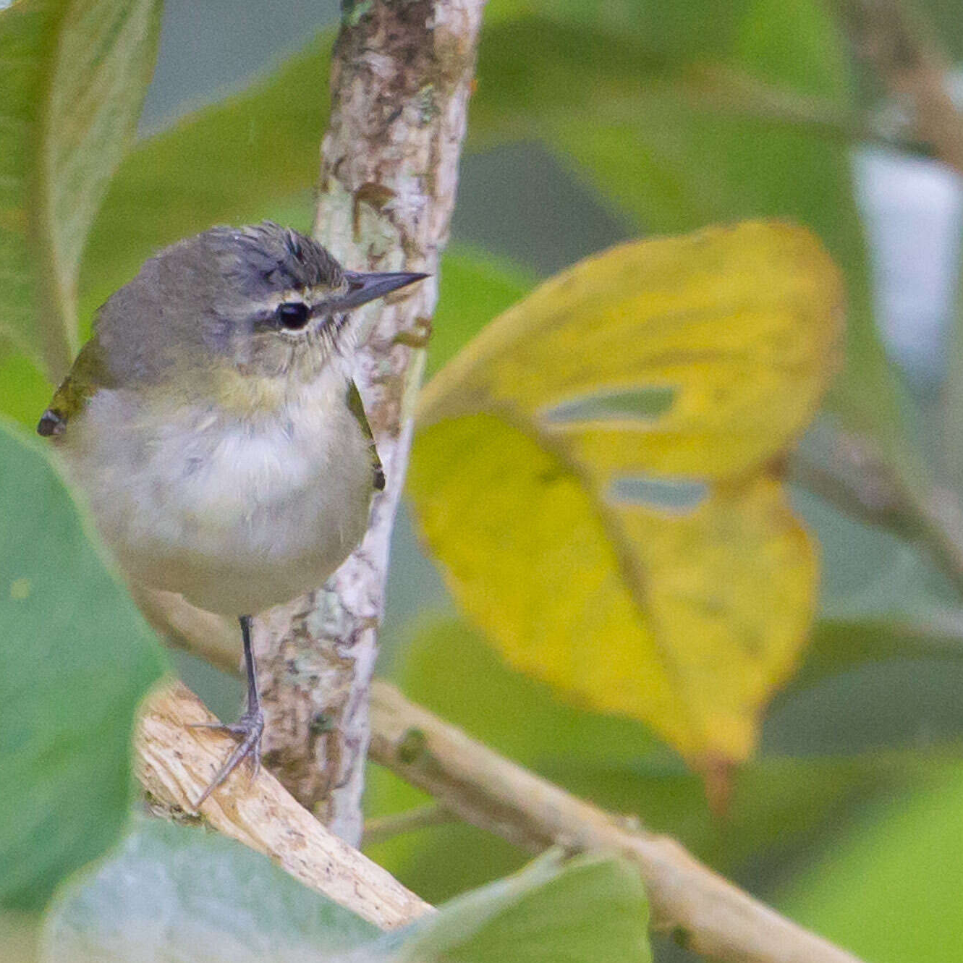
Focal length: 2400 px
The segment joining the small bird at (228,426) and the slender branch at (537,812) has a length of 3 inches.
